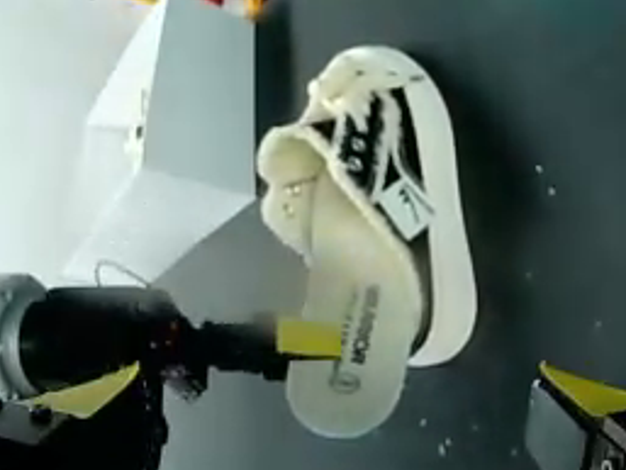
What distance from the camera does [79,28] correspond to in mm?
1827

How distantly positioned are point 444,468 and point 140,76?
0.690 meters

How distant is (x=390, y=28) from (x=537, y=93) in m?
0.185

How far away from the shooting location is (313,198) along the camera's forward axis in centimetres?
34.6

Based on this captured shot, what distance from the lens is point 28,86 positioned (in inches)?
64.65

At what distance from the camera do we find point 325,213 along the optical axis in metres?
0.332

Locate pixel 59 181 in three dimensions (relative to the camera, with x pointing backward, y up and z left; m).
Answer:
(-1.651, 0.175, 0.892)

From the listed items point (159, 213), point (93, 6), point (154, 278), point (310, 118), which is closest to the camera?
point (310, 118)

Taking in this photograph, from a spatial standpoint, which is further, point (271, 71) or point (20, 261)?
point (20, 261)

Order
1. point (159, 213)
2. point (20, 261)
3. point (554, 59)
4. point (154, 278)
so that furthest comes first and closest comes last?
1. point (20, 261)
2. point (154, 278)
3. point (159, 213)
4. point (554, 59)

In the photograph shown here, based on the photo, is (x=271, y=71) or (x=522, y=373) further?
(x=271, y=71)

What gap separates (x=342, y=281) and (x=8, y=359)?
0.692 ft

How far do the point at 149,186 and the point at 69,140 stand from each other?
140.1 cm

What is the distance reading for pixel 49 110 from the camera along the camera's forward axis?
168.1 centimetres

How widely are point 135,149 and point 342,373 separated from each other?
0.735 meters

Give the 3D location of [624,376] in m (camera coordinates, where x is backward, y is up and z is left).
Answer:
(-0.231, -0.079, -0.164)

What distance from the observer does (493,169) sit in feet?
1.075

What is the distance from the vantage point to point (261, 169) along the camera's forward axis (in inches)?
13.19

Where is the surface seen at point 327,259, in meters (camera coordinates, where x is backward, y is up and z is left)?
(-0.318, -0.015, -0.009)

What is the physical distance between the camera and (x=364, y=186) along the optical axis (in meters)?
0.305

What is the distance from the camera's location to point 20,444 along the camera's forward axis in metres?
0.066

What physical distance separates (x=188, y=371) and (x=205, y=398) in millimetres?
326

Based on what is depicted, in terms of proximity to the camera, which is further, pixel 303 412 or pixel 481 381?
pixel 481 381
